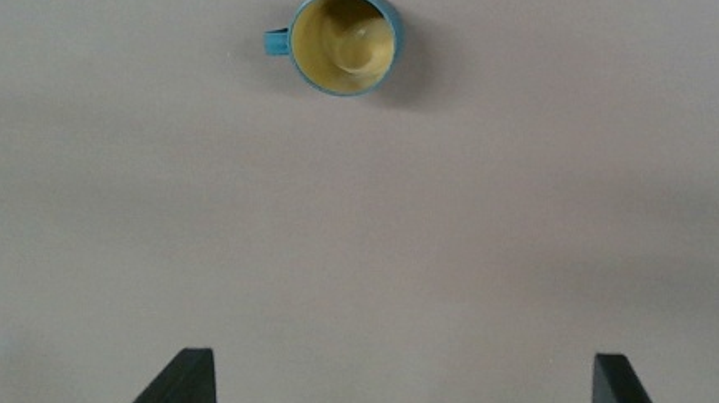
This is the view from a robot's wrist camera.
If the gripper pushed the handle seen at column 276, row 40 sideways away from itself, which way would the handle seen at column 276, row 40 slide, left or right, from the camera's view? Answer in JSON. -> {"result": "left"}
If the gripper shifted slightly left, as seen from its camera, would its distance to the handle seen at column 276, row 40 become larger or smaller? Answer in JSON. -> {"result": "smaller"}
